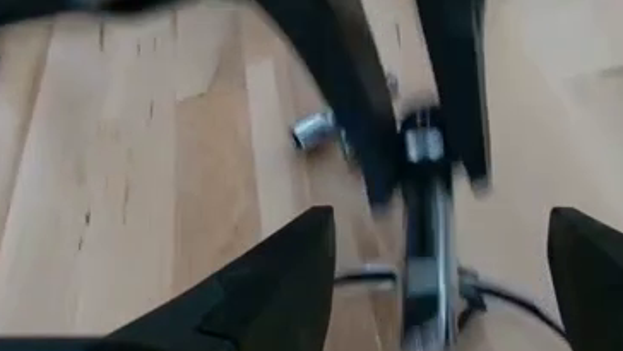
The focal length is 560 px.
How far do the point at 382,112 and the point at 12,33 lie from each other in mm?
378

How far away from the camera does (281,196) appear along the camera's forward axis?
0.291 metres

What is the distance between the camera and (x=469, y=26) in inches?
4.54

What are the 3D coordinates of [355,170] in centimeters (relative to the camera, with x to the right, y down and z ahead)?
(2.4, -0.3, 29.2)

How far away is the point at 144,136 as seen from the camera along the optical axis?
33.5 centimetres

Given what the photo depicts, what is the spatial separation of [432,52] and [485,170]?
30mm

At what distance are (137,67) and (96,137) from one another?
0.060 metres

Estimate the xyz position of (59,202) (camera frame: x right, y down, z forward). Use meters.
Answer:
(-0.131, 0.014, 0.315)

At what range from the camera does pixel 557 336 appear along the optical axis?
222mm

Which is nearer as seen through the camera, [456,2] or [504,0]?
[456,2]

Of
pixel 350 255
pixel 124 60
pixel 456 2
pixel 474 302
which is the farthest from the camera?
pixel 124 60

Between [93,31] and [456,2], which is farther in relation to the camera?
[93,31]

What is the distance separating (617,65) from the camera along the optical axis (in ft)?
0.986

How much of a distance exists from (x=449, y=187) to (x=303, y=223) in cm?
4.7

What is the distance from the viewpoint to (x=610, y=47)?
309 millimetres

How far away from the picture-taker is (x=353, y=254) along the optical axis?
0.264m

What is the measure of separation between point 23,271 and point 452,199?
0.791 feet

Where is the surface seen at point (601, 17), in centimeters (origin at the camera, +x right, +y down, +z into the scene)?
(18.6, -10.1, 32.5)

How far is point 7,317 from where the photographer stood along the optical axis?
278mm

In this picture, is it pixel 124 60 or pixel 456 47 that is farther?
pixel 124 60

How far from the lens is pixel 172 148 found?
326mm

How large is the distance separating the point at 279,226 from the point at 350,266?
0.139 ft

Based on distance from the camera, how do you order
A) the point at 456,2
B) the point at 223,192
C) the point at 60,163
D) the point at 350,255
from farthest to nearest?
the point at 60,163
the point at 223,192
the point at 350,255
the point at 456,2
